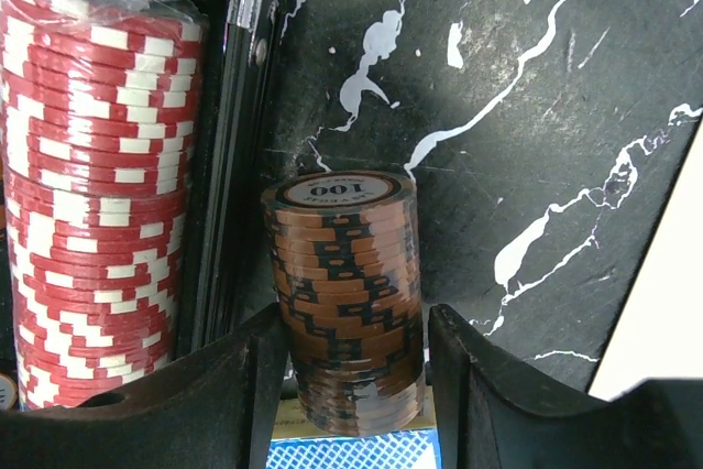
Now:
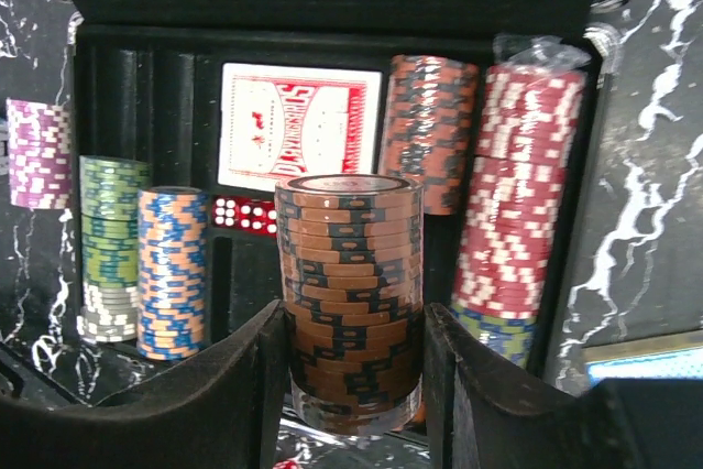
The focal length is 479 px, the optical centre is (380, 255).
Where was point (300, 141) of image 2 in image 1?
out of view
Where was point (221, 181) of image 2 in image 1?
out of view
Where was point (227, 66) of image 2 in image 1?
out of view
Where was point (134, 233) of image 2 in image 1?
out of view
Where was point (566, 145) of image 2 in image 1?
[163, 157]
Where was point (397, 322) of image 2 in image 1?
moved
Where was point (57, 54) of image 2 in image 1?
out of view
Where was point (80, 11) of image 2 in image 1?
out of view
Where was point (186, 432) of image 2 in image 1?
on the gripper
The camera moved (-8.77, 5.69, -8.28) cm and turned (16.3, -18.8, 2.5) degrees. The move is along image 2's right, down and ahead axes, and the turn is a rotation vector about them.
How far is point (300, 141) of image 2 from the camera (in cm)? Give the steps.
Match in image 1: out of view, so can't triangulate
Depth by eye ≈ 24.9 cm
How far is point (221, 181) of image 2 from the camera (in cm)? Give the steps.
Match in image 1: out of view, so can't triangulate
Depth by eye ≈ 26.9 cm
